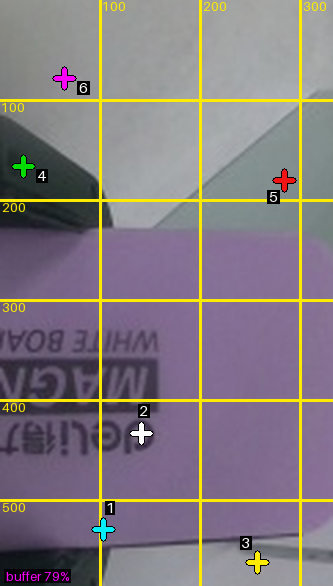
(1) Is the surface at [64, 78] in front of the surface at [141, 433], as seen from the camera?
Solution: no
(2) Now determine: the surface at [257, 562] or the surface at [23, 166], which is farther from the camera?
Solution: the surface at [257, 562]
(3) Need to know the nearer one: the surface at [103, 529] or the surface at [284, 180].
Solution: the surface at [103, 529]
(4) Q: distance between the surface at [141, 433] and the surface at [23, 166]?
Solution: approx. 4.1 cm
